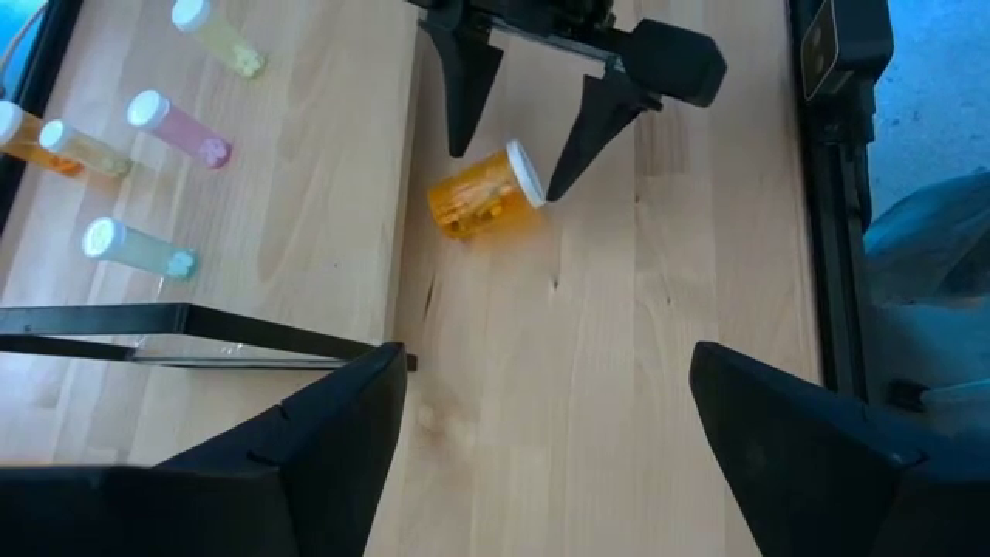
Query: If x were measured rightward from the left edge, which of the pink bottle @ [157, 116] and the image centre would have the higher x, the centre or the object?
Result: The centre.
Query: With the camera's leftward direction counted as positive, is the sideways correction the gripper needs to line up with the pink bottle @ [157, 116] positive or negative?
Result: Positive.
